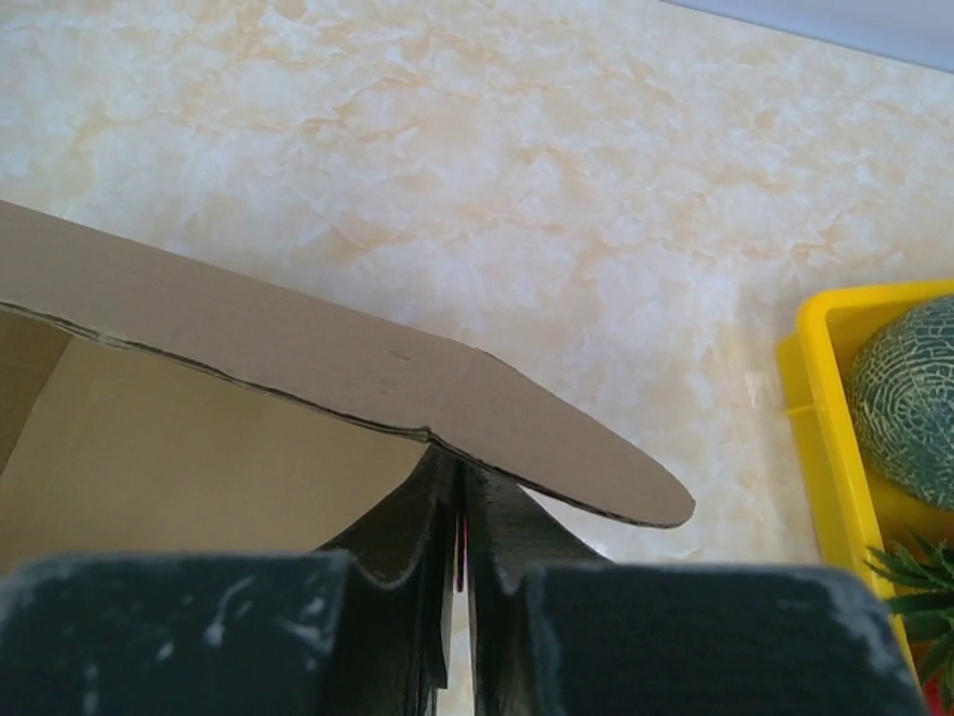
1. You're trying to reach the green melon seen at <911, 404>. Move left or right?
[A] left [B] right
B
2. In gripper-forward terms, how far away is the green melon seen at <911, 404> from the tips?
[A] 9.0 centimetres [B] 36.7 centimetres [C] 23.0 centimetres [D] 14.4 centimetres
A
